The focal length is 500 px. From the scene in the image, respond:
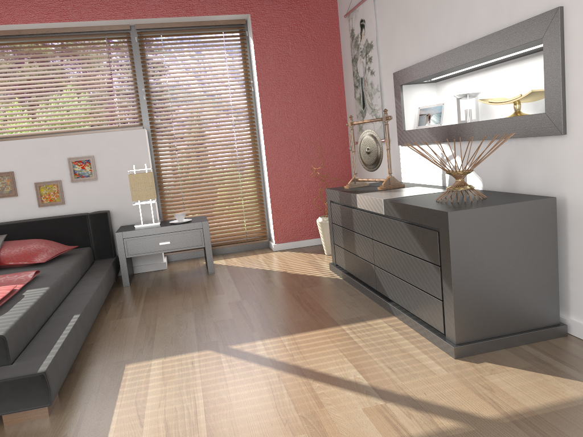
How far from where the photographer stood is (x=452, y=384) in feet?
6.11

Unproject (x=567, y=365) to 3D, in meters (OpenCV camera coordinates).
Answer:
(1.05, 0.56, 1.92)

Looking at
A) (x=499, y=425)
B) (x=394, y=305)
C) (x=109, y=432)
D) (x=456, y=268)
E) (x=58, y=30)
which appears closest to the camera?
(x=499, y=425)

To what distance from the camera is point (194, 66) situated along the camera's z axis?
4499 millimetres

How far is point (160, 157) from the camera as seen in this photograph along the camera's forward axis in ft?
14.8

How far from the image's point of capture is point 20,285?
273 cm

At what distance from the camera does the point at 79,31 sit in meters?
4.23

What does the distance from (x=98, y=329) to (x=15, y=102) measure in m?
2.44

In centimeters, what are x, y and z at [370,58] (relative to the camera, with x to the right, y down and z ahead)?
(62, -124, 391)

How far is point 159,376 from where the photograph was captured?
7.17ft

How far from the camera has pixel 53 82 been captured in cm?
431

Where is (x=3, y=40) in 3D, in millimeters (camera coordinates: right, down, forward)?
(-2357, -1454, 4126)

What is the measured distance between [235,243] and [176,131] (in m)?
1.17

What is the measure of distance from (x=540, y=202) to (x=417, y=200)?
57cm

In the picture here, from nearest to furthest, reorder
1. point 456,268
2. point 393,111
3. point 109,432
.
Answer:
point 109,432 < point 456,268 < point 393,111

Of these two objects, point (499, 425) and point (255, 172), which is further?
point (255, 172)

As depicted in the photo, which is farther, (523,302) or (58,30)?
(58,30)

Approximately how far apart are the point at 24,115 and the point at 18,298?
2.33 m

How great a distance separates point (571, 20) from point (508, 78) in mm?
799

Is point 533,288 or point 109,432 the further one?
point 533,288

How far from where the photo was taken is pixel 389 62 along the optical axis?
3.64 m

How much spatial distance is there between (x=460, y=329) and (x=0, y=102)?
158 inches

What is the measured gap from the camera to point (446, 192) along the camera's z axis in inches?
92.3
